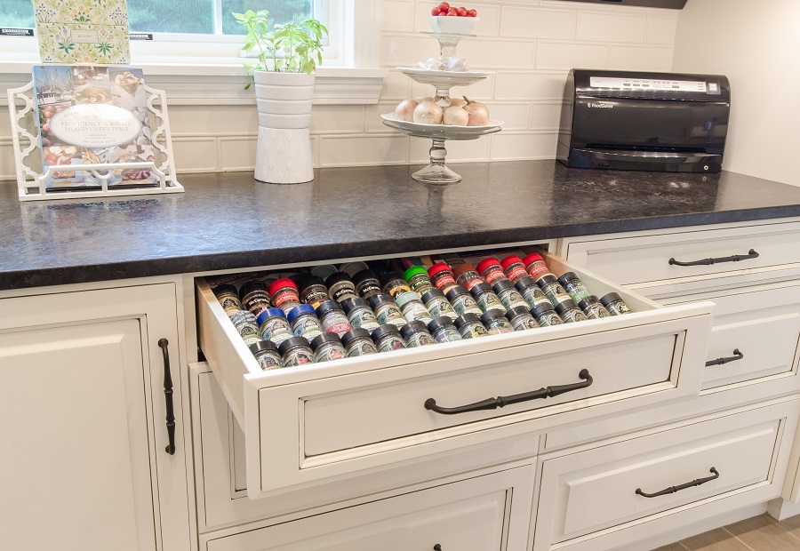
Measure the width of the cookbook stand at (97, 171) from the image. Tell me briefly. My estimate is 0.34 m.
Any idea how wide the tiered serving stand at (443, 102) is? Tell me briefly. Probably around 0.27 m.
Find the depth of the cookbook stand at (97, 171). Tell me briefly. Approximately 2.31 m.
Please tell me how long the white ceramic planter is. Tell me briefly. It's about 0.25 m long.
